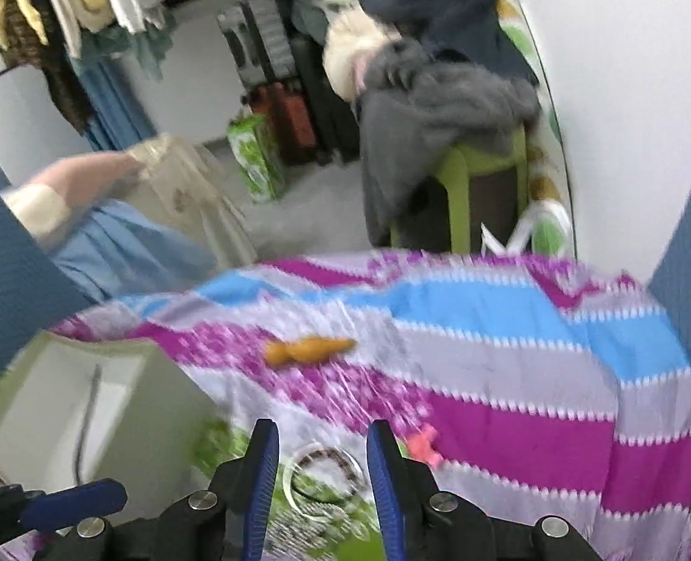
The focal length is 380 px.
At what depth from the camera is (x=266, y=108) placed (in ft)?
5.02

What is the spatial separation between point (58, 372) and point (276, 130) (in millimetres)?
1471

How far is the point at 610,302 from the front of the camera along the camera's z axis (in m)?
0.29

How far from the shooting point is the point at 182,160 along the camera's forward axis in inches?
31.20

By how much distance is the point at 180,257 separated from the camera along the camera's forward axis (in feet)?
2.23

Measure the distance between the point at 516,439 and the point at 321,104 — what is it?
1464 millimetres

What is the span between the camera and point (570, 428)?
24.1 cm

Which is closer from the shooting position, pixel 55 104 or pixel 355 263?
pixel 355 263

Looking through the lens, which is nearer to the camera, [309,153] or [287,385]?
[287,385]

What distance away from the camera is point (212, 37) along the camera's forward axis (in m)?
1.75

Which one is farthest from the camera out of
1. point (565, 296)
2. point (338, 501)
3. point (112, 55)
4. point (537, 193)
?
point (112, 55)

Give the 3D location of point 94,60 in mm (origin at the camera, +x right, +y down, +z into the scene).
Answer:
(-1228, -1201, 1362)

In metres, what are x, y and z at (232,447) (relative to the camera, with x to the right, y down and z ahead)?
(-0.097, 0.143, 0.290)

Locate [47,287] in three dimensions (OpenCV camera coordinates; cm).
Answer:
(-42.0, -0.7, 41.1)

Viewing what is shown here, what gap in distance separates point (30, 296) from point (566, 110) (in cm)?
100.0

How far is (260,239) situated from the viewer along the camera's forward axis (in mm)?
1349

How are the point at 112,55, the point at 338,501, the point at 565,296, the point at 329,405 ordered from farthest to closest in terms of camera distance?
the point at 112,55, the point at 565,296, the point at 329,405, the point at 338,501

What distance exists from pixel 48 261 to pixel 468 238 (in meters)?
0.73

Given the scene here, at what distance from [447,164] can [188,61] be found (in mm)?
2027

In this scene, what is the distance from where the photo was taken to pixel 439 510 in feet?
0.23

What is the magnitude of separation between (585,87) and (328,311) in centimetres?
60.9

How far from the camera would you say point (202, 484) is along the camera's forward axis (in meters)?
0.28
